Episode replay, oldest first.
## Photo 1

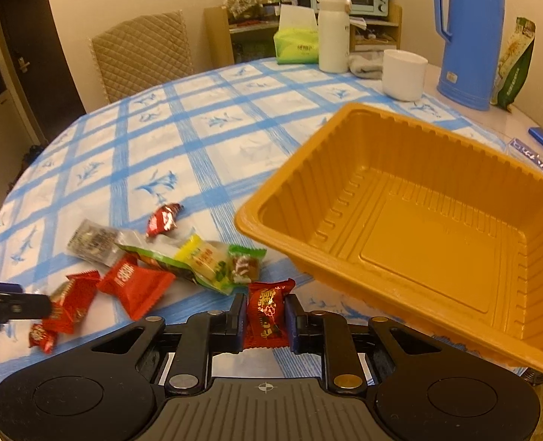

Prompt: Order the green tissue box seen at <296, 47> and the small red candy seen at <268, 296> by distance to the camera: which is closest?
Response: The small red candy.

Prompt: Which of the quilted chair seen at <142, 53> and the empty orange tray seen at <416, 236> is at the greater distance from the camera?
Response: The quilted chair.

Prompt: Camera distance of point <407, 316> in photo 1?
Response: Roughly 6.6 inches.

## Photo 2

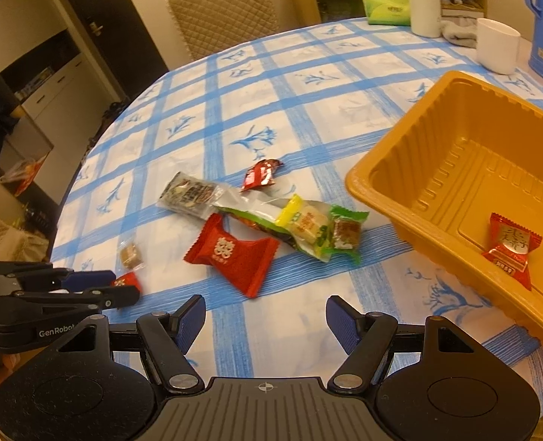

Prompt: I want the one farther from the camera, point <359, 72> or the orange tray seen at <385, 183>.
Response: Point <359, 72>.

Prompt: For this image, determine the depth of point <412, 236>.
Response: Roughly 7.2 inches.

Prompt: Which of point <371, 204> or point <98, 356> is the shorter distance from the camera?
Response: Point <98, 356>.

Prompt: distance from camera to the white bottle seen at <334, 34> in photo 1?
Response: Roughly 19.1 inches.

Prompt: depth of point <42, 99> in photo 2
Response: Roughly 61.0 inches.

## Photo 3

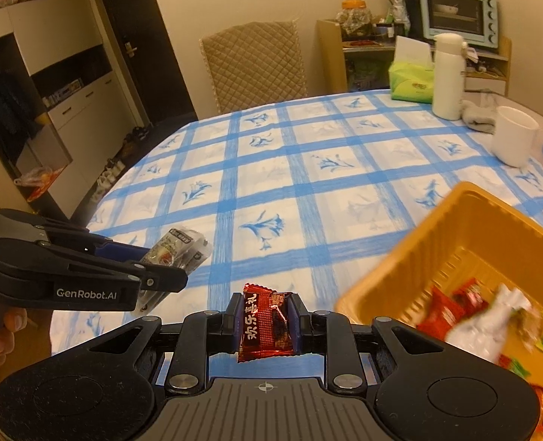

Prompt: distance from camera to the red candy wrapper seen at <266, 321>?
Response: Roughly 5.1 inches.

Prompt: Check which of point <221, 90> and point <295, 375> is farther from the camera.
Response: Point <221, 90>.

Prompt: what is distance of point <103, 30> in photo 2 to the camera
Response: Roughly 81.5 inches.

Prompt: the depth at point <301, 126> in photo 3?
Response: Roughly 21.4 inches.

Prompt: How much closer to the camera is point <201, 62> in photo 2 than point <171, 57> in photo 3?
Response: 74.6 inches.

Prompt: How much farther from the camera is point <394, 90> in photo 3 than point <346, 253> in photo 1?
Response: 13.3 inches.

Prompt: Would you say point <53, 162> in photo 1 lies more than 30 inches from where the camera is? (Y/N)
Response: N.

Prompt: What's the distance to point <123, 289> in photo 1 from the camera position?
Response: Roughly 7.5 inches.

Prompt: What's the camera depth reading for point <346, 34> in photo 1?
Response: Roughly 19.2 inches.

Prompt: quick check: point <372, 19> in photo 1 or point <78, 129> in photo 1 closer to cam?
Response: Point <78, 129> in photo 1.

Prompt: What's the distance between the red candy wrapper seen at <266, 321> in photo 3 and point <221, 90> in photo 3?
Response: Roughly 48.8 inches.

